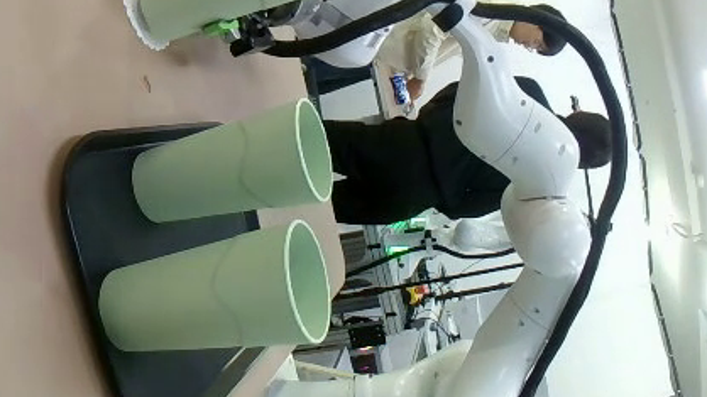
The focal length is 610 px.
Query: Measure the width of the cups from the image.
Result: Maybe 7.0 cm.
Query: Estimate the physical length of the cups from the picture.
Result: Approximately 17.0 cm.
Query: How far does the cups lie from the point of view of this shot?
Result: It's roughly 46.0 cm from the lens.
